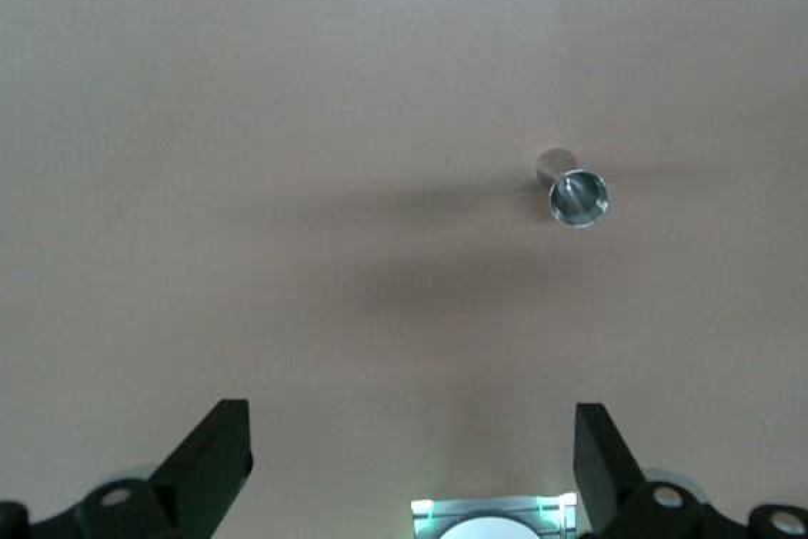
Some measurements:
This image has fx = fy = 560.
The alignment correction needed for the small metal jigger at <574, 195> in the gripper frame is 4.5 inches right and 1.6 inches up.
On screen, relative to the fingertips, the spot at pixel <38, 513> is lower.
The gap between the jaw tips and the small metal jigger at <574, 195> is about 13.0 inches.
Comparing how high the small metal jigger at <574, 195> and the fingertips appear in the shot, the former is higher.
